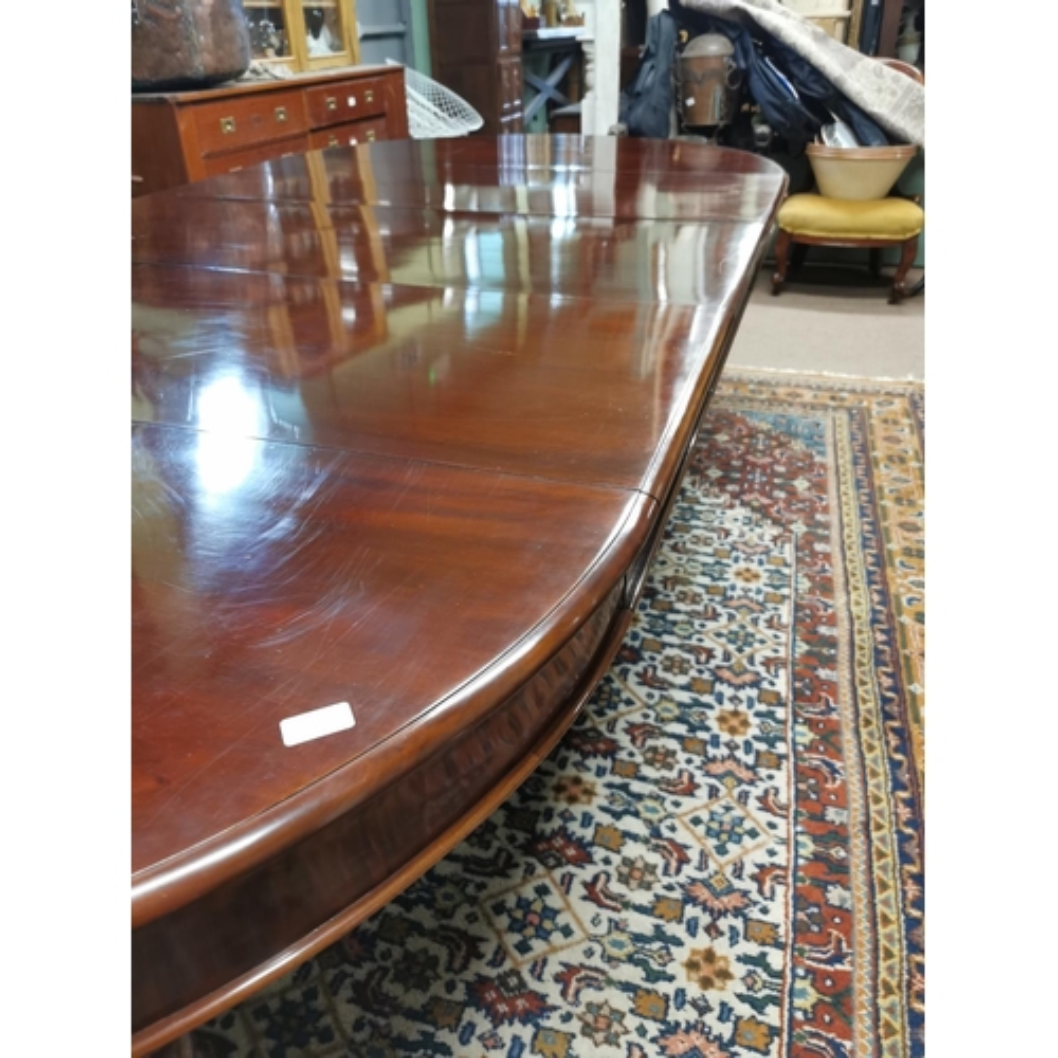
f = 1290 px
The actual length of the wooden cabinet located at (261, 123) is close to 93 cm.
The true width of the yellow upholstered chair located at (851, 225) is 54 cm.
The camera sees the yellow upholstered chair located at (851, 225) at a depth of 461 cm.
